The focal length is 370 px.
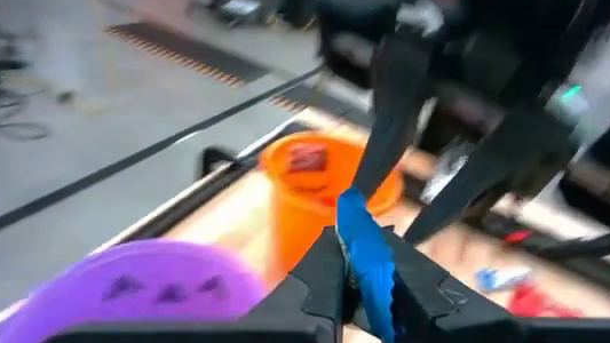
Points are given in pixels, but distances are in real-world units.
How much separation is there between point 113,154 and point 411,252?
212.8cm

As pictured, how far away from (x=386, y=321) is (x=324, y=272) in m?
0.017

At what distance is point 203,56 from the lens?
3241mm

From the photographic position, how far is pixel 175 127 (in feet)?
7.455

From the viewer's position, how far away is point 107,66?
274.3cm

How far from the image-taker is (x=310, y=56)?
12.175ft

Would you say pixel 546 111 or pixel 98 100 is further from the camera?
pixel 98 100

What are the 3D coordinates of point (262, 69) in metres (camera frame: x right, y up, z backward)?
(-0.361, 0.887, -3.255)

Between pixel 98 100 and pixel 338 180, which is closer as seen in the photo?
pixel 338 180

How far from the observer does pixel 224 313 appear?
1.111 ft

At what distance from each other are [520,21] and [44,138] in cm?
231.6

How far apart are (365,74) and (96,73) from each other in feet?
9.525

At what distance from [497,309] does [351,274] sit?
0.109 ft

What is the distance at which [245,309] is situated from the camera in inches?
12.41

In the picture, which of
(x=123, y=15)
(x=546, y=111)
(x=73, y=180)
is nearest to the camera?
(x=546, y=111)

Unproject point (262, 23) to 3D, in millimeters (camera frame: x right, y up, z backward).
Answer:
(-482, 1712, -4340)

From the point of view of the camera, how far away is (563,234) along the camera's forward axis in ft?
2.089

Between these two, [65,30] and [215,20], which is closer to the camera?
[65,30]

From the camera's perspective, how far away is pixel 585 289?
543 mm

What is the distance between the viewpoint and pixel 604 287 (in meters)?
0.550

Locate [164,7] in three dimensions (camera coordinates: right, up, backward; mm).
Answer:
(-1500, 1758, -4065)

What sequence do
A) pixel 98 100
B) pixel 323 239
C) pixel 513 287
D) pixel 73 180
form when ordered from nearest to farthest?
pixel 323 239, pixel 513 287, pixel 73 180, pixel 98 100

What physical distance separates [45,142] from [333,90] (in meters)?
2.043
